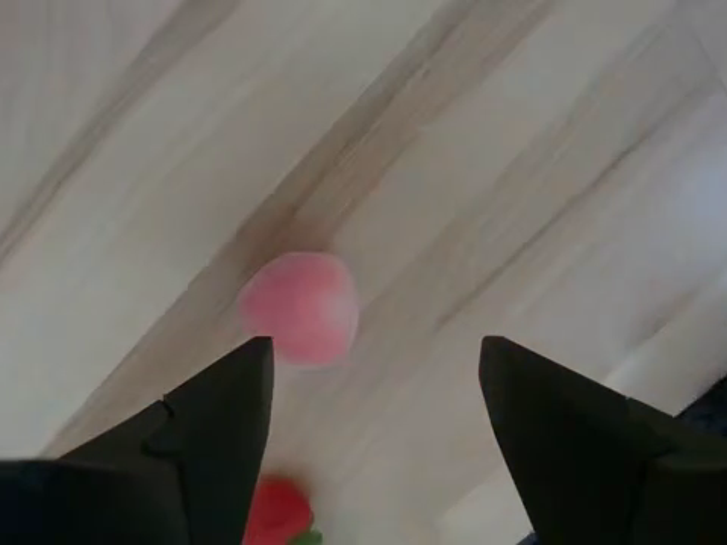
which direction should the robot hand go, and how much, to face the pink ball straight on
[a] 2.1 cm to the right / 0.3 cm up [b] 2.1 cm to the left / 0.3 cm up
[b] 2.1 cm to the left / 0.3 cm up
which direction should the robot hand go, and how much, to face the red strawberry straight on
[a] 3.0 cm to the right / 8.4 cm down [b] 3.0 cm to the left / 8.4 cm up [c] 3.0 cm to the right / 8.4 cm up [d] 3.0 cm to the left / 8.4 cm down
[d] 3.0 cm to the left / 8.4 cm down
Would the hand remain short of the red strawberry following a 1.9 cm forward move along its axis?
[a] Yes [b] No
[a] Yes
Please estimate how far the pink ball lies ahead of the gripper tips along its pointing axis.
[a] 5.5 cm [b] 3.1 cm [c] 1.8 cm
[b] 3.1 cm
